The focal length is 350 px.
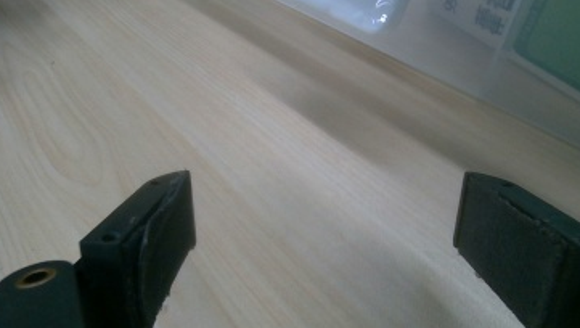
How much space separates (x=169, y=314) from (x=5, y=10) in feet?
0.988

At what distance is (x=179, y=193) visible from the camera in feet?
0.280

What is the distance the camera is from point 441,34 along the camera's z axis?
0.180 m

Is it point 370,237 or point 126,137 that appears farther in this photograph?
point 126,137

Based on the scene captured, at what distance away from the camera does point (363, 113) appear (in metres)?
0.168

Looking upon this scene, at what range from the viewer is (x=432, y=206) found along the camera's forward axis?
140 mm

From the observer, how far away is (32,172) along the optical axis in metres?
0.191

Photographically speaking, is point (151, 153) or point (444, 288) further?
point (151, 153)

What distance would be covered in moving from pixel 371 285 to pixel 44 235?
15.5 centimetres

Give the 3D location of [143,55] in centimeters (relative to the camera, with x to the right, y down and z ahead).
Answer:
(-9.4, -6.9, 22.3)

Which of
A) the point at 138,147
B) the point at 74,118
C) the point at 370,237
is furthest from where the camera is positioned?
the point at 74,118

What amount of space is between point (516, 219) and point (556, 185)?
0.265ft

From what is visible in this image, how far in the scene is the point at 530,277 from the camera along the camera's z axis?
0.233 ft

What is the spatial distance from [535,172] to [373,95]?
0.250ft

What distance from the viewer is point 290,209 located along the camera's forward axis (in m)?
0.151

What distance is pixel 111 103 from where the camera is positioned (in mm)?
207

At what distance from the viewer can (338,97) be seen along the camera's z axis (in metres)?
0.176

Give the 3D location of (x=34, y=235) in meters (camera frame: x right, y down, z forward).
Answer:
(-0.125, 0.035, 0.170)

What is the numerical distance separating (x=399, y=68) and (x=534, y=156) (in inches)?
2.88

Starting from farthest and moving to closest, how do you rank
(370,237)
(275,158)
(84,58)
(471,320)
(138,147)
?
1. (84,58)
2. (138,147)
3. (275,158)
4. (370,237)
5. (471,320)

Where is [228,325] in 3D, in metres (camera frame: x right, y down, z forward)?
(-0.023, 0.061, 0.132)

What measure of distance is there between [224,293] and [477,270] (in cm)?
9.3
